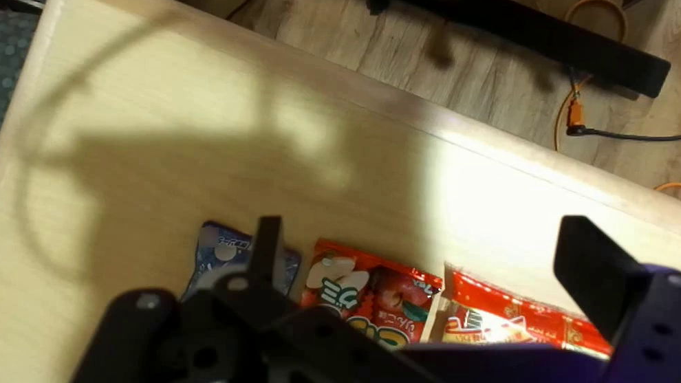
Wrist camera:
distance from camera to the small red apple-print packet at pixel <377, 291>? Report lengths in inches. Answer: 15.0 inches
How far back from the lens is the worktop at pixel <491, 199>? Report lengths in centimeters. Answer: 38.8 centimeters
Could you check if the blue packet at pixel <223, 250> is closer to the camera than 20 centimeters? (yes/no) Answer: no
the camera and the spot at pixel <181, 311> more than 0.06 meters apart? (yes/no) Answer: yes
